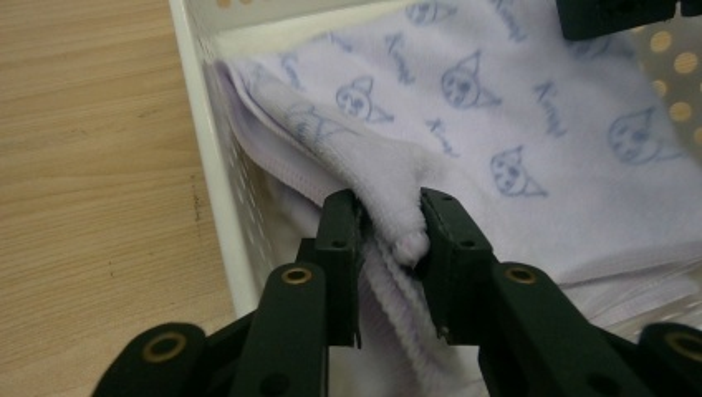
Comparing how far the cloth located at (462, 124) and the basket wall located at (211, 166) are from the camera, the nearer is the basket wall.
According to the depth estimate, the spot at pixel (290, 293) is 7 cm from the camera.
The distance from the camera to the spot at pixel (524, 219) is 16 cm.
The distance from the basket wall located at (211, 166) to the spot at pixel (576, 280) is 14 cm.
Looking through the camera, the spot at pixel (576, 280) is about 14 cm away.
